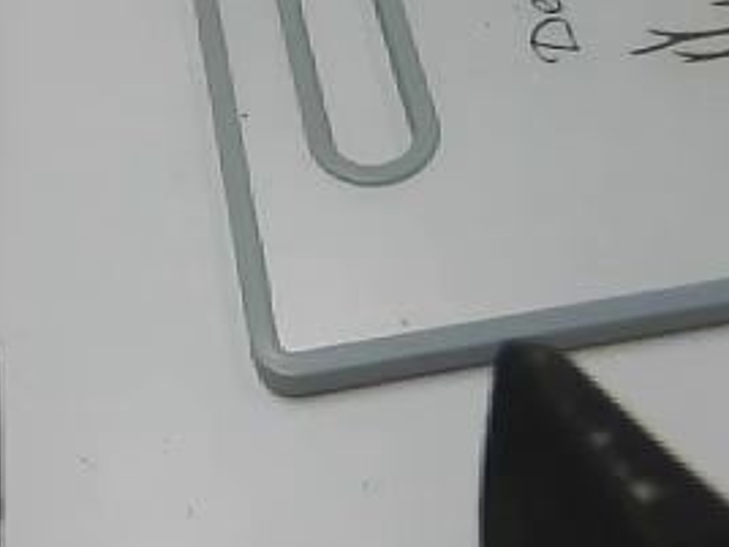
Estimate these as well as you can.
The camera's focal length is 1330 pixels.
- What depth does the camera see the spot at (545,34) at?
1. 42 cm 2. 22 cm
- 1.
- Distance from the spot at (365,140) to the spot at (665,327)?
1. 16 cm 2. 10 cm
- 2.
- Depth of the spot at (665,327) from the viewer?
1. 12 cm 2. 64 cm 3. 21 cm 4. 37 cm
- 4.
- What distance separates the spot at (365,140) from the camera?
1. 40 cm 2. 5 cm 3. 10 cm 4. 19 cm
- 1.
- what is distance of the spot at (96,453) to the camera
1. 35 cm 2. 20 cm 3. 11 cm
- 1.
